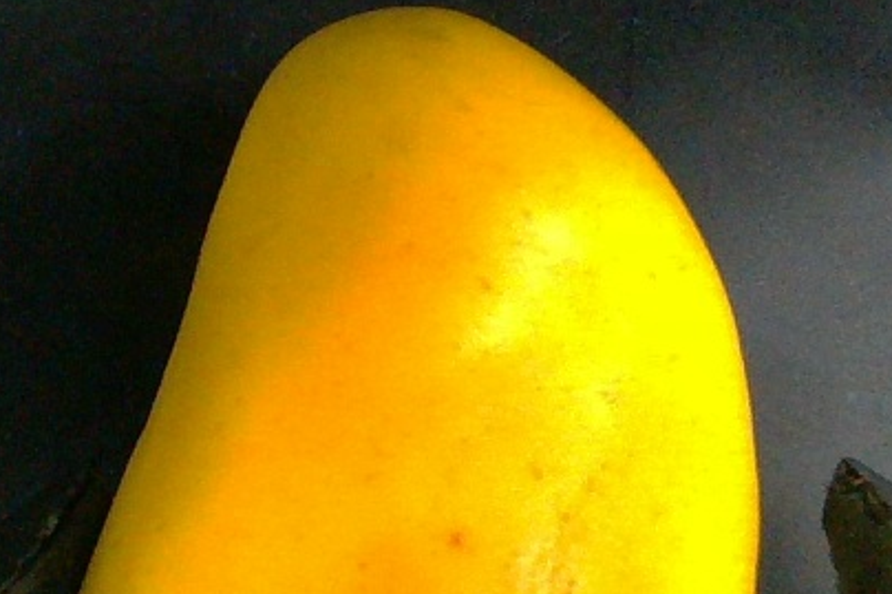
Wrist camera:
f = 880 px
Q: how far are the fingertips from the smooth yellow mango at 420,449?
The smooth yellow mango at 420,449 is 3.4 centimetres away.

